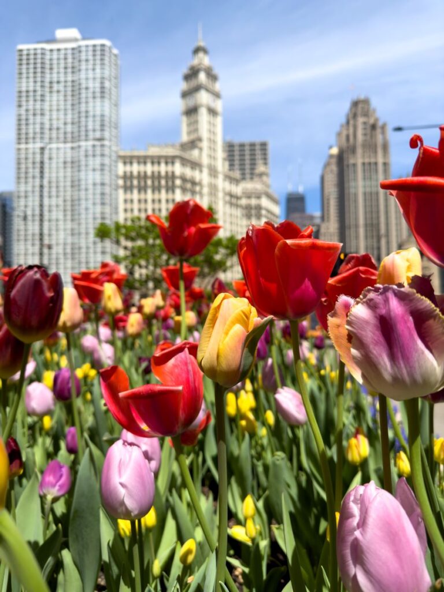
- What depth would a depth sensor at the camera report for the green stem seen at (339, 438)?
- The green stem seen at (339, 438) sits about 58.7 centimetres away.
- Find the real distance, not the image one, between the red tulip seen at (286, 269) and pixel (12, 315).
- Around 20.9 centimetres, point to point.
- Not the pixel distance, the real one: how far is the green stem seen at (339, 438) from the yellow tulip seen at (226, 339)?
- It comes to 11.3 centimetres.
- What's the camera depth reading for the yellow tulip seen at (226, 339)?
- It's 57.3 centimetres away.
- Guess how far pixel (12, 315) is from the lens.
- Close to 59.4 centimetres.
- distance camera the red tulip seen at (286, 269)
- Roughly 57.7 centimetres.
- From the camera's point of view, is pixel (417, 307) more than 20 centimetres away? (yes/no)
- Yes
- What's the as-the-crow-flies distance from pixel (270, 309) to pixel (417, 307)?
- About 10.5 centimetres, straight-line.
